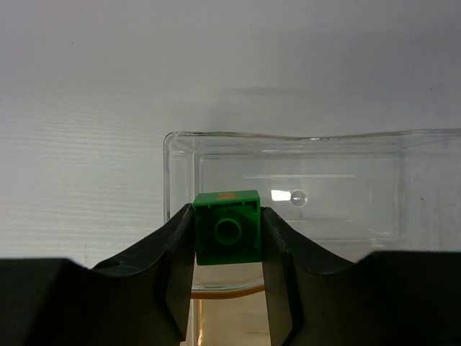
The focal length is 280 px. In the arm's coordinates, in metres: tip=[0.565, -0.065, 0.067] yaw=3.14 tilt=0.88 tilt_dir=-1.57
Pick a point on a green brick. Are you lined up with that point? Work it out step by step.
Green brick: at (227, 216)
Going straight down, the gripper lands at: (227, 211)
Offset right in the image ~ 0.000 m
Offset up in the image ~ 0.000 m
Image right, in the arm's axes = (cos(yaw), sin(yaw)) = (cos(3.14), sin(3.14)) = (-1.000, 0.002)
Image up, in the arm's axes = (-sin(yaw), cos(yaw)) = (-0.002, -1.000)
Move = offset right * image right + offset up * image up = 0.000 * (-1.000, 0.002) + 0.000 * (-0.002, -1.000) = (0.000, 0.000) m
New position = tip + move = (0.565, -0.065) + (0.000, 0.000) = (0.565, -0.065) m
Length of the move = sqrt(0.000**2 + 0.000**2) = 0.000 m
Lined up (within 0.02 m)? 0.000 < 0.02, so yes
